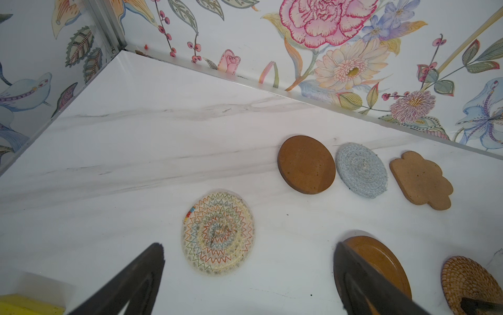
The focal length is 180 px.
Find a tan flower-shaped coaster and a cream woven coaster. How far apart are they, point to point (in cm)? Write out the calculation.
Tan flower-shaped coaster: at (421, 180), depth ≈ 34.8 cm
Cream woven coaster: at (217, 233), depth ≈ 25.1 cm
Difference across the image ≈ 38.9 cm
Depth difference = 34.8 - 25.1 = 9.7 cm
Straight-line distance = √(difference across the image² + depth difference²) = √(38.9² + 9.7²) = 40.1 cm
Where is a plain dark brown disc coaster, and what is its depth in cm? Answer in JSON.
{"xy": [306, 164], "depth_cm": 31.8}
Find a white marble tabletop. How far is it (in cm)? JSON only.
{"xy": [136, 164], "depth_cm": 28.3}
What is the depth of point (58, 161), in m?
0.266
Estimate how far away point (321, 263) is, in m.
0.256
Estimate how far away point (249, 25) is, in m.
0.351
